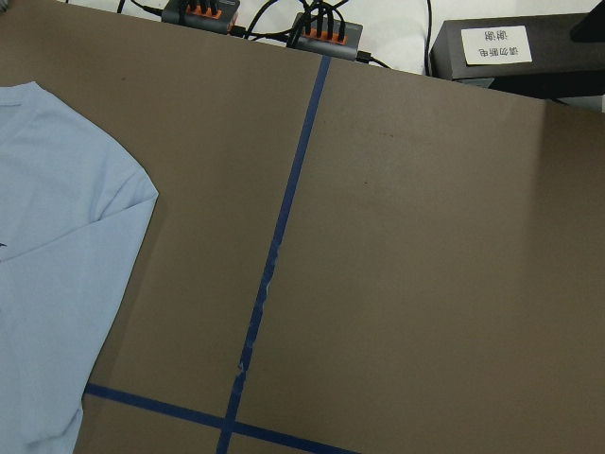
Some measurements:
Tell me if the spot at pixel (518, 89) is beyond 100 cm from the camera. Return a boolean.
False
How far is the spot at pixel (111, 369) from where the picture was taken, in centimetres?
It's about 42.8 cm away.
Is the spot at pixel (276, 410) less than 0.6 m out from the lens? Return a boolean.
True
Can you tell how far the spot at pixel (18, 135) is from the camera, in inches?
Close to 18.9 in.
